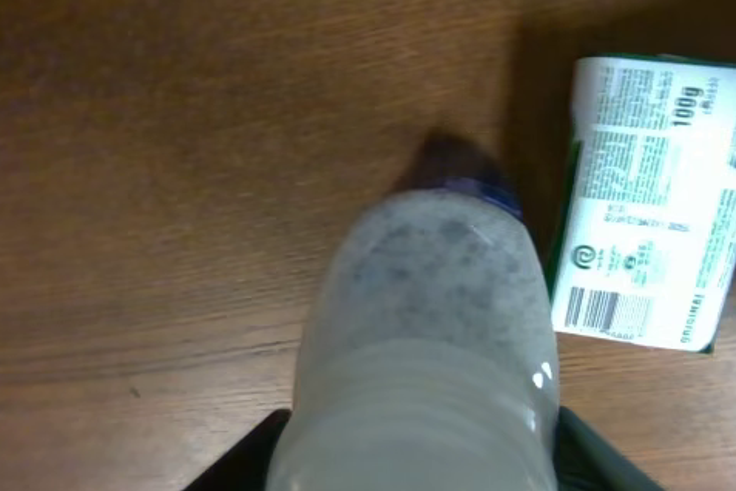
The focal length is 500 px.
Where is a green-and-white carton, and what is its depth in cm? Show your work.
Location: (676, 116)
Edge pixels: (655, 347), (686, 58)
Size in pixels = √((686 - 655)² + (347 - 58)²) = 291 px
Real size ≈ 8.5 cm
Depth = focal length · real size / size in pixels = 500 · 8.5 / 291 = 14.6 cm
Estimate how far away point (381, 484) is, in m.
0.068
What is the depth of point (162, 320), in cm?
20.4
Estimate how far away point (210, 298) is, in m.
0.199
